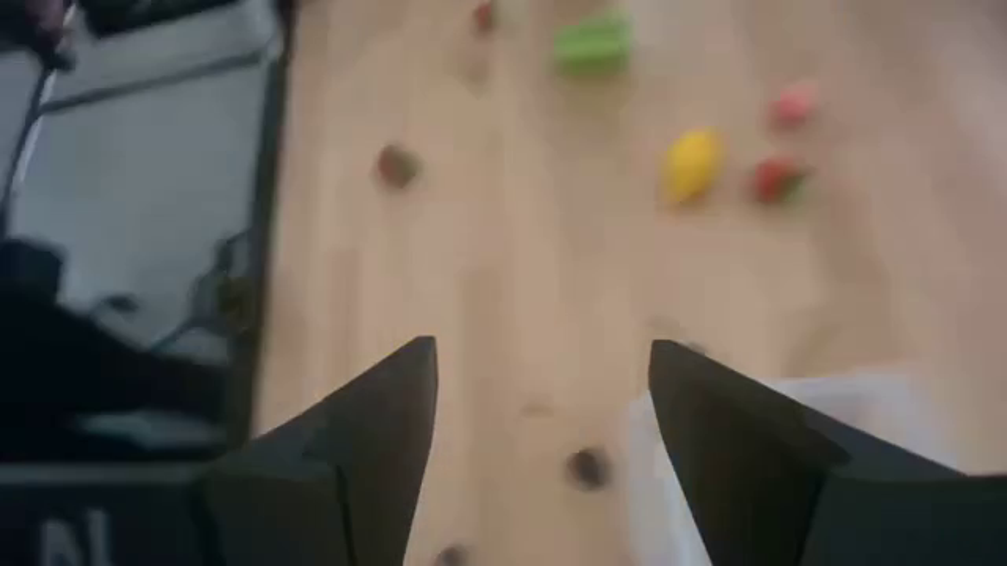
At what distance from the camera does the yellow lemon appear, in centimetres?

42.7

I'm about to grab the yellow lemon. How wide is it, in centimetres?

4.2

